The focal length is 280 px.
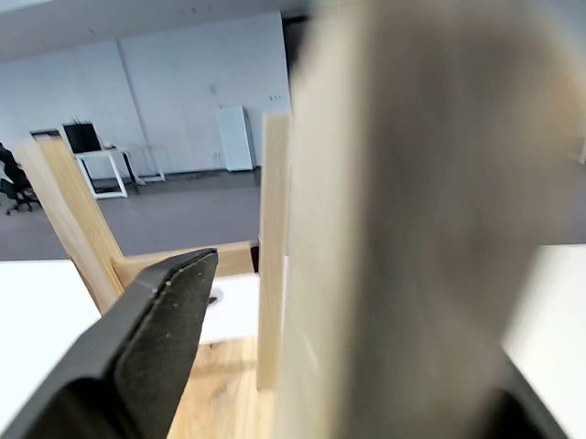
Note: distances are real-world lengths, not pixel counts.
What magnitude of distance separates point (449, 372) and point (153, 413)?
0.211ft

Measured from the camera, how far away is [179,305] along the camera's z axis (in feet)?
0.24

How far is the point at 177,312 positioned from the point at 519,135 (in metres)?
0.08

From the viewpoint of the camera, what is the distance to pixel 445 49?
0.04 meters

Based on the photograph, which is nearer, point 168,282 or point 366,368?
point 366,368

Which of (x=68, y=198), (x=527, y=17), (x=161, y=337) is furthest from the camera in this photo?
(x=68, y=198)

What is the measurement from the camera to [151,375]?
63 mm

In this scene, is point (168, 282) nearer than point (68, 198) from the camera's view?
Yes

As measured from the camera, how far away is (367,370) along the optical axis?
4.3 cm

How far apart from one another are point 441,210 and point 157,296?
6.2 cm

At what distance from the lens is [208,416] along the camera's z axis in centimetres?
22.5

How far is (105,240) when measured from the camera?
0.21 m

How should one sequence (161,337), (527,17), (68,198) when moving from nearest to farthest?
(527,17), (161,337), (68,198)

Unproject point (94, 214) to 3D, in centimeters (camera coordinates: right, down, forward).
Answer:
(-14.8, -1.7, 21.0)

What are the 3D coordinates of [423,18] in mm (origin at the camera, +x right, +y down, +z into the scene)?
(17, -28, 35)

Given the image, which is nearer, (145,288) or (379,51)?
(379,51)

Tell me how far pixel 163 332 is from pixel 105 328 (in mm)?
12

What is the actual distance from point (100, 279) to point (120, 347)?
0.19m

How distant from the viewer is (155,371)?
0.06 meters

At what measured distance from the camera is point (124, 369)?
57mm

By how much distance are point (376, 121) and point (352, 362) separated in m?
0.04

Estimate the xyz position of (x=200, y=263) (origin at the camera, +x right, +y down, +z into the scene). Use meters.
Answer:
(-0.029, 0.009, 0.086)

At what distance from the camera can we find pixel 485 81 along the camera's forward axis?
0.04 m
